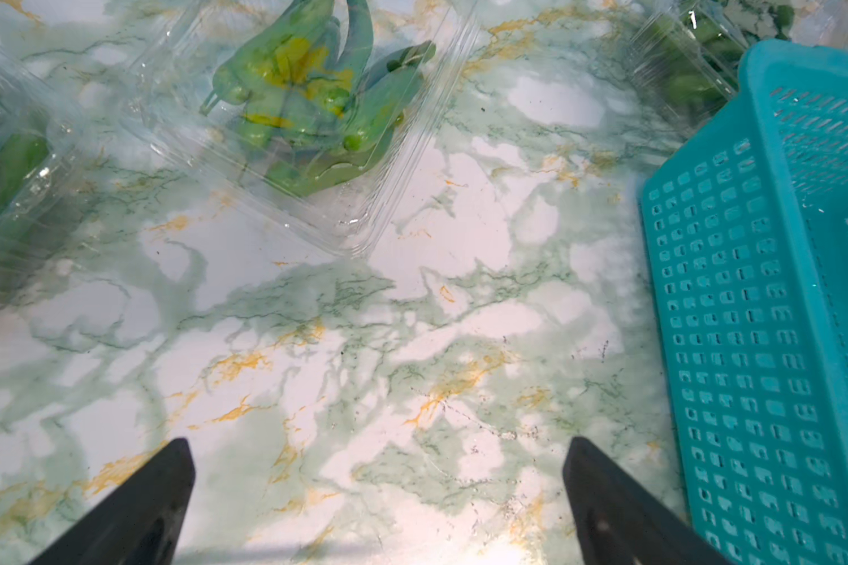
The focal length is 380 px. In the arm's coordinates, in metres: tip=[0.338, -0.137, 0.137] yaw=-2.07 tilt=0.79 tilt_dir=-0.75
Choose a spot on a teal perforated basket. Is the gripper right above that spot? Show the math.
Teal perforated basket: pixel (773, 277)
Where the gripper would land: (316, 407)
Gap right in the picture ≈ 0.213 m
Gap up in the picture ≈ 0.058 m
Picture right, in the arm's axes = (cos(yaw), sin(yaw)) = (cos(-2.07), sin(-2.07)) = (-0.479, -0.878)
Picture up, in the arm's axes = (-sin(yaw), cos(yaw)) = (0.878, -0.479)
Move = gap right · picture right + gap up · picture up = 0.213 · (-0.479, -0.878) + 0.058 · (0.878, -0.479) = (-0.051, -0.215) m
New position = tip + move = (0.338, -0.137) + (-0.051, -0.215) = (0.287, -0.352) m
Length of the move = √((-0.051)² + (-0.215)²) = 0.221 m
Lined up (within 0.02 m)? 0.221 ≥ 0.02, so no
